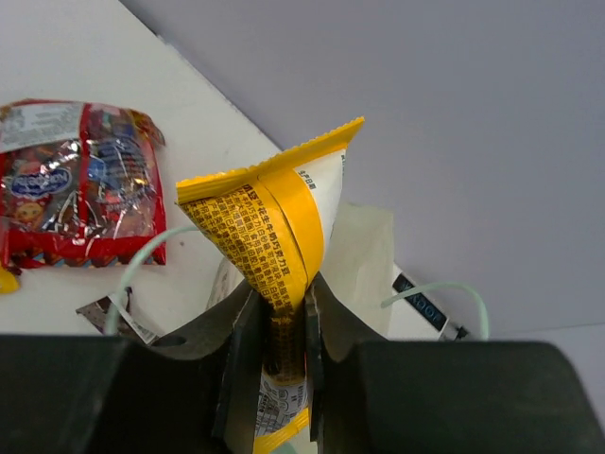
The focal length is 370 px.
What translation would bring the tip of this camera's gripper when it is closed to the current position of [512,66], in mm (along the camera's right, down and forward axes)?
(195, -166, 179)

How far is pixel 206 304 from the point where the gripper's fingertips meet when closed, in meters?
0.37

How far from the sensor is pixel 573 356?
44.8 cm

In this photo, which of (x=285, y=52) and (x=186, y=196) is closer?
(x=186, y=196)

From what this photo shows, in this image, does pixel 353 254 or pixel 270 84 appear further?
pixel 270 84

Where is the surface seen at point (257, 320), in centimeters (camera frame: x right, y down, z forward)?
(-1.2, 2.3, 9.7)

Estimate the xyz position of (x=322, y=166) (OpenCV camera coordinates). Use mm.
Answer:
(6, -21, 118)

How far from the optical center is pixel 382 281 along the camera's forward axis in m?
0.29

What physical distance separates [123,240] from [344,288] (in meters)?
0.28

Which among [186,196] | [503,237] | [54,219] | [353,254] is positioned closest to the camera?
[186,196]

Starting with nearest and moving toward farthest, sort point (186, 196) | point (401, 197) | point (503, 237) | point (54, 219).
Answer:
1. point (186, 196)
2. point (54, 219)
3. point (503, 237)
4. point (401, 197)

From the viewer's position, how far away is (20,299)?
16.46 inches

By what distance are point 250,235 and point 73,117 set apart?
460mm

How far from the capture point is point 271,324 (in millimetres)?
112

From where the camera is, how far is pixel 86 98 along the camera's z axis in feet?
1.72

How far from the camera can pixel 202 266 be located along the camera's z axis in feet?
1.65

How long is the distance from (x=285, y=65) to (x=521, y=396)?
0.52 m

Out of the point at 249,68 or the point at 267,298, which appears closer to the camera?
the point at 267,298

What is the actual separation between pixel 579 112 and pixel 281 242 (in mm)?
347

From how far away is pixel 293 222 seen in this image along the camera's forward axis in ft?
0.34

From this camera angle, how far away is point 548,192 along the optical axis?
384 millimetres

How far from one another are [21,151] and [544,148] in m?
0.58

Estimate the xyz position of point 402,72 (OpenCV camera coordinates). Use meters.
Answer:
(0.108, -0.173, 0.398)

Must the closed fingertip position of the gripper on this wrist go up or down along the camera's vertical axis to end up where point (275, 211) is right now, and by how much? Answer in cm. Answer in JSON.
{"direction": "up", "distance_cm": 2.2}

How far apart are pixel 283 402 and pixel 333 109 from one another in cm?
43.5

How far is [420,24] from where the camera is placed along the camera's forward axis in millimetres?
354

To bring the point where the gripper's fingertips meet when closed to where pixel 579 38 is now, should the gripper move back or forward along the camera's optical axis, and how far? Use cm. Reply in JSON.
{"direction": "forward", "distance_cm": 13.9}
